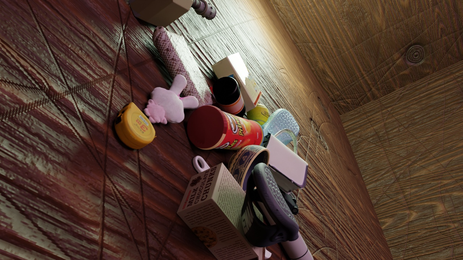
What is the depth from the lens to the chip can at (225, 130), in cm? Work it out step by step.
Edge pixels: (186, 129), (262, 129)
Physical span parallel to the image plane ≈ 16.7 cm
Apparent span = 262 - 186 = 76 px
Focal length ≈ 330 px
Distance from the camera = focal length * physical span / apparent span = 330 * 16.7 / 76 = 72.5 cm
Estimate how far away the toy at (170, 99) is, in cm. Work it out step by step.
Edge pixels: (151, 122), (195, 96)
Physical span parallel to the image plane ≈ 9.3 cm
Apparent span = sqrt((195 - 151)^2 + (122 - 96)^2) = 51 px
Distance from the camera = focal length * physical span / apparent span = 330 * 9.3 / 51 = 60.2 cm
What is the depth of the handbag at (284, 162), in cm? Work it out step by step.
Edge pixels: (268, 132), (293, 190)
Physical span parallel to the image plane ≈ 17.4 cm
Apparent span = sqrt((293 - 268)^2 + (190 - 132)^2) = 63 px
Distance from the camera = focal length * physical span / apparent span = 330 * 17.4 / 63 = 91.1 cm
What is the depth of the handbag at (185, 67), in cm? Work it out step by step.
Edge pixels: (161, 26), (203, 105)
Physical span parallel to the image plane ≈ 19.2 cm
Apparent span = sqrt((203 - 161)^2 + (105 - 26)^2) = 89 px
Distance from the camera = focal length * physical span / apparent span = 330 * 19.2 / 89 = 71.2 cm
